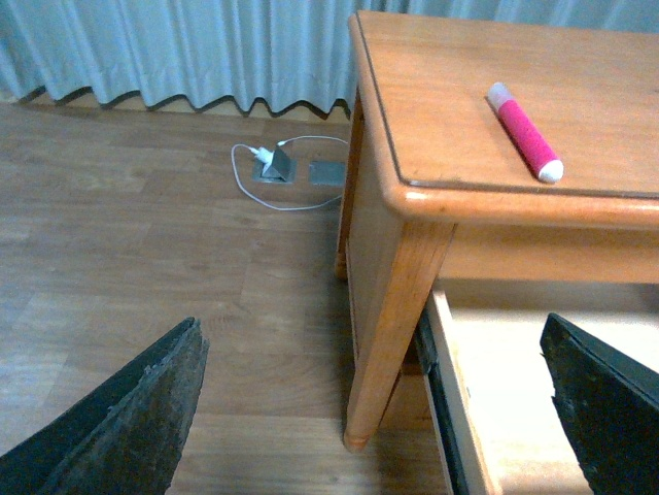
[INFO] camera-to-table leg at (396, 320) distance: 36.9 centimeters.
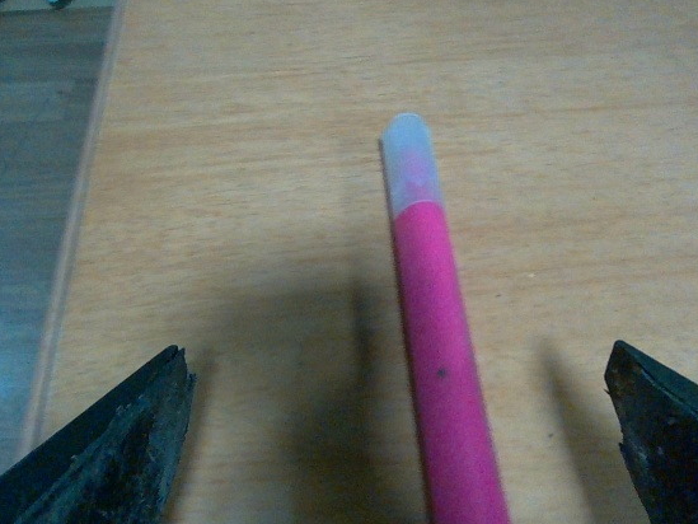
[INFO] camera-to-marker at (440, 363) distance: 11.9 centimeters.
